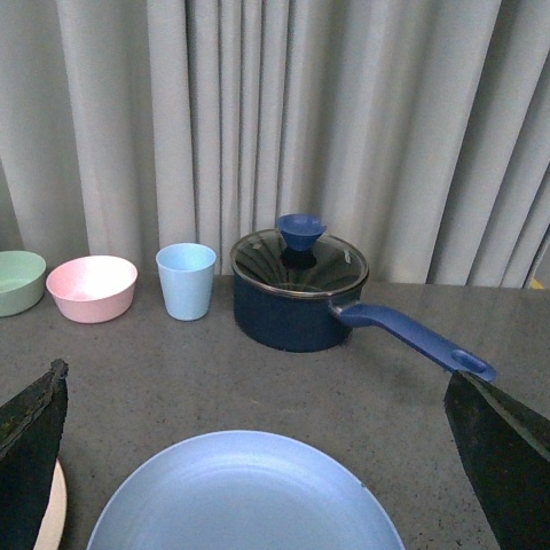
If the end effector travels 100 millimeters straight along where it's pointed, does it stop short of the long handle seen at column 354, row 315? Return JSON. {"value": true}
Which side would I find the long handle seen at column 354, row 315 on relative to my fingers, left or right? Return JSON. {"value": "right"}
